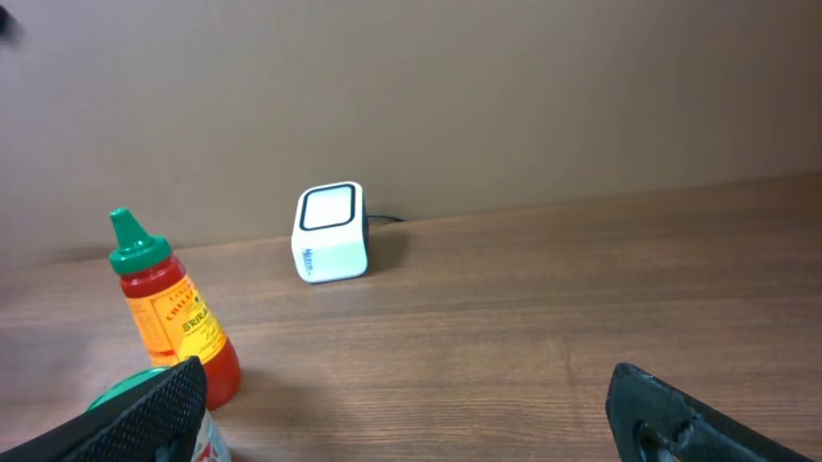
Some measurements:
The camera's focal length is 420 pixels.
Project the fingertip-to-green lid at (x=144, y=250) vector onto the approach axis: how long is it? 19.5 cm
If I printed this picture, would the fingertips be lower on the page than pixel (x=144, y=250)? yes
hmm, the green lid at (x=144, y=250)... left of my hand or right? left
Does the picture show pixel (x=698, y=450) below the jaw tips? yes
